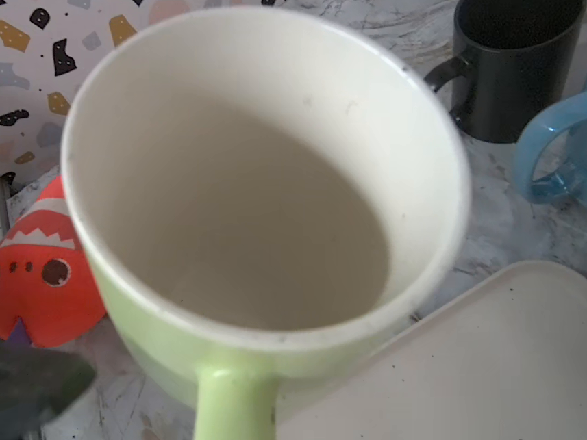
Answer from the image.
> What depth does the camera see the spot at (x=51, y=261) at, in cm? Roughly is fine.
approx. 38 centimetres
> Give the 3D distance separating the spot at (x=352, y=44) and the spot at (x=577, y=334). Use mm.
approx. 296 millimetres
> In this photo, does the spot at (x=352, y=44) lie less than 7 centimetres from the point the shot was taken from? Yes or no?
no
